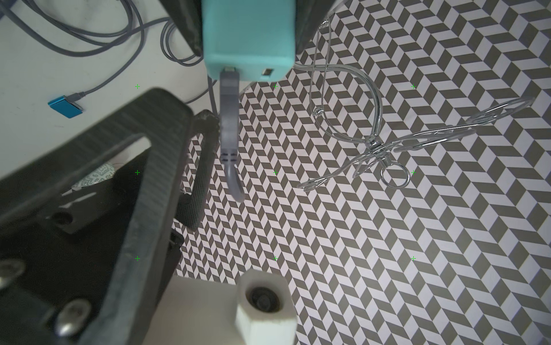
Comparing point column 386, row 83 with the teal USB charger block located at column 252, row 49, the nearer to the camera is the teal USB charger block located at column 252, row 49.
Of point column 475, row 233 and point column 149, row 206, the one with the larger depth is point column 475, row 233.
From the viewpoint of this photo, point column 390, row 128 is 403 mm away.
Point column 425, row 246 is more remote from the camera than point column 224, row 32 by 291 mm.
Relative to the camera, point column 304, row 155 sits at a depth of 485 mm.
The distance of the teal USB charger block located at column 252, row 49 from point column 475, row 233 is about 487 mm.
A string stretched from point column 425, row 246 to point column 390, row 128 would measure 222 mm.
